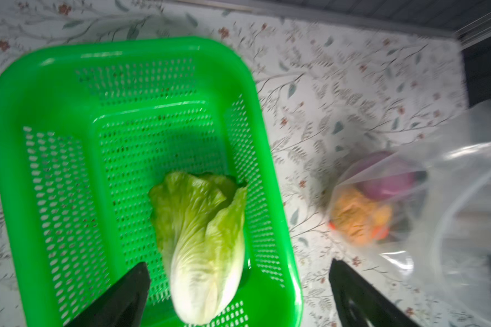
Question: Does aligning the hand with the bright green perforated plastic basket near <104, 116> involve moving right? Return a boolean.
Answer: false

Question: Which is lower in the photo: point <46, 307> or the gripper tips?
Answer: point <46, 307>

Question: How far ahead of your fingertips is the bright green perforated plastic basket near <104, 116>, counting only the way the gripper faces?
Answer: 215 mm

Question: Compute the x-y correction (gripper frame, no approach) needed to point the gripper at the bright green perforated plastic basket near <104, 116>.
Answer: left 195 mm / up 26 mm

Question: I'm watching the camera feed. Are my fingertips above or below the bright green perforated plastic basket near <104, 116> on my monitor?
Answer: below

